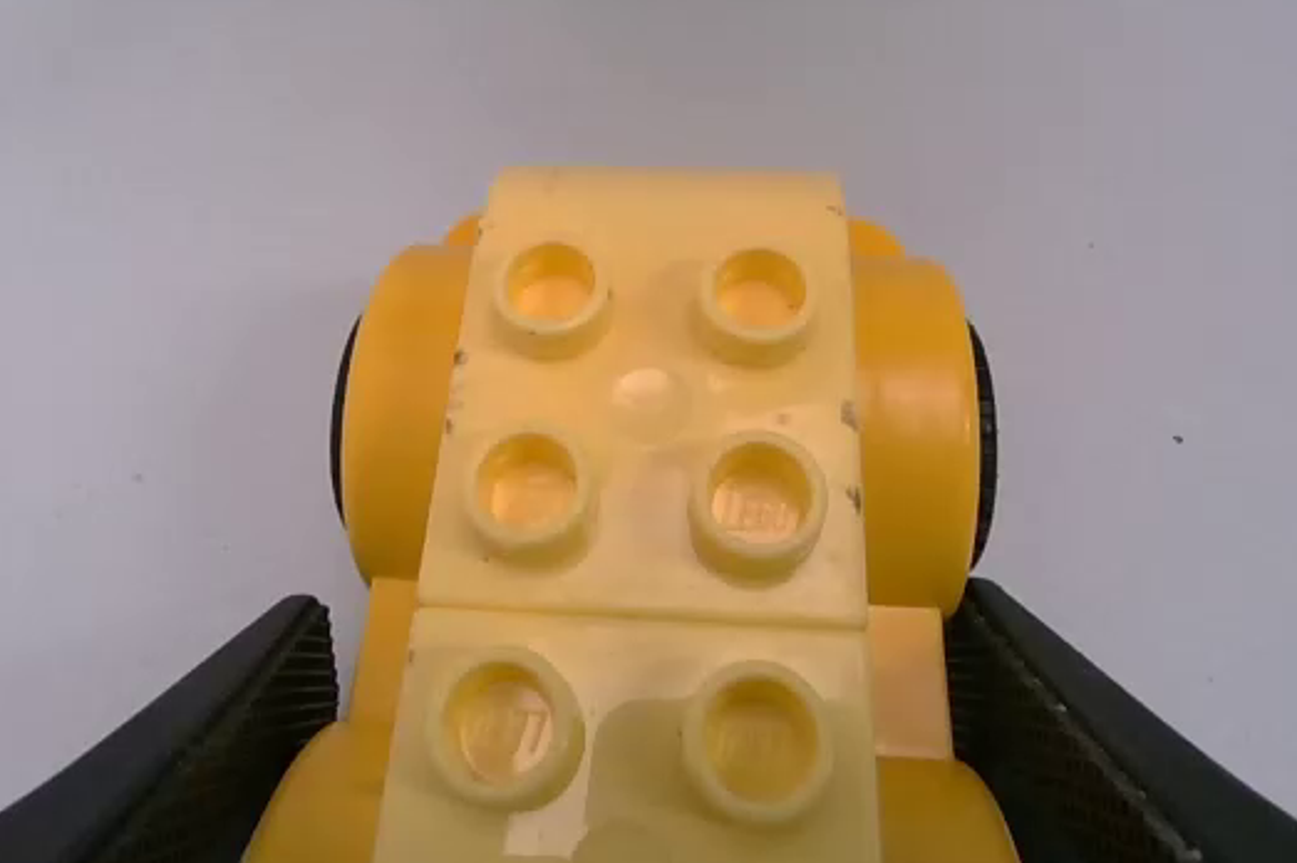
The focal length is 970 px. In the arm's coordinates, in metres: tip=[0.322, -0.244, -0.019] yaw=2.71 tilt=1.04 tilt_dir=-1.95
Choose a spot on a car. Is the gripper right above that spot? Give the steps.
Car: pixel (646, 509)
Going straight down, the gripper lands at: (633, 645)
Offset right in the picture ≈ 0.005 m
Offset up in the picture ≈ 0.002 m
Picture right, in the arm's axes = (cos(yaw), sin(yaw)) = (cos(2.71), sin(2.71)) = (-0.908, 0.418)
Picture up, in the arm's axes = (-sin(yaw), cos(yaw)) = (-0.418, -0.908)
Move = offset right × picture right + offset up × picture up = 0.005 × (-0.908, 0.418) + 0.002 × (-0.418, -0.908) = (-0.005, 0.000) m
Goal = tip + move = (0.322, -0.244) + (-0.005, 0.000) = (0.317, -0.244) m
Distance to move = √((-0.005)² + 0.000²) = 0.005 m
Lined up (within 0.02 m)? 0.005 < 0.02, so yes
